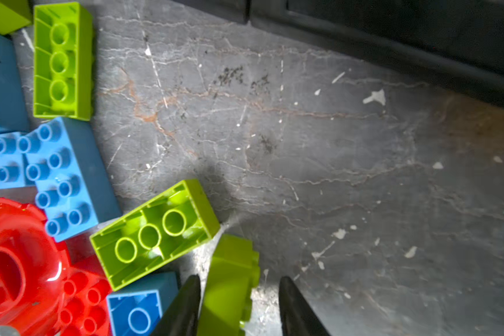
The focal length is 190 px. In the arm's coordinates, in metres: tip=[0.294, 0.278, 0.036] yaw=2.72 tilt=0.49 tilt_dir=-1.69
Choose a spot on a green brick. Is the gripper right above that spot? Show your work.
Green brick: at (229, 289)
Where the gripper would land: (238, 284)
Gap right in the image ≈ -0.001 m
Gap up in the image ≈ 0.007 m (as if seen from straight overhead; perspective puts the point's pixel below the landing spot)
Image right, in the arm's axes = (cos(yaw), sin(yaw)) = (cos(2.72), sin(2.72)) = (-0.912, 0.409)
Image up, in the arm's axes = (-sin(yaw), cos(yaw)) = (-0.409, -0.912)
Move = gap right × image right + gap up × image up = -0.001 × (-0.912, 0.409) + 0.007 × (-0.409, -0.912) = (-0.002, -0.007) m
Target = tip + move = (0.294, 0.278) + (-0.002, -0.007) = (0.292, 0.271) m
Distance to move = √((-0.002)² + (-0.007)²) = 0.007 m
Lined up (within 0.02 m)? 0.007 < 0.02, so yes
